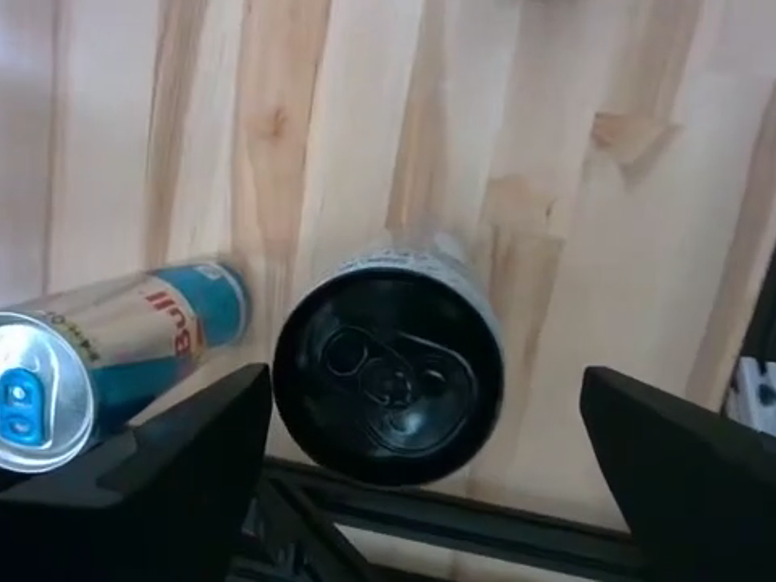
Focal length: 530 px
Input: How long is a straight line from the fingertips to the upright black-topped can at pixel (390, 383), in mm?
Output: 12 mm
